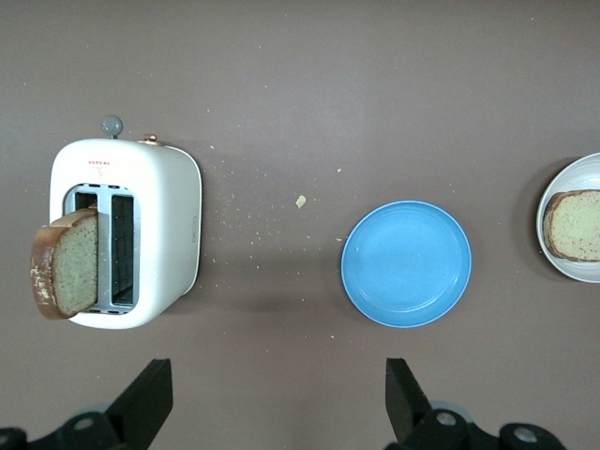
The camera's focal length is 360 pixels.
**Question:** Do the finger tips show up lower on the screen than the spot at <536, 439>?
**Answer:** no

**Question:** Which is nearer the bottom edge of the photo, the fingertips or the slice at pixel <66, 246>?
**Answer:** the fingertips

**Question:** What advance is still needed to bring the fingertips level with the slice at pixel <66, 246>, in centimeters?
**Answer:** approx. 19.8 cm

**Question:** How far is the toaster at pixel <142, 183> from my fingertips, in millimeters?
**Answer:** approx. 312 mm

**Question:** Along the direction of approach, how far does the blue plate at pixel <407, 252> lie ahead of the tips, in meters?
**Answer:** approx. 0.404 m

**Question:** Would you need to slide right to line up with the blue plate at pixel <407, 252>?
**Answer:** yes

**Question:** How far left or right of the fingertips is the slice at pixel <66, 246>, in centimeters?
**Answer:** left 22.6 cm

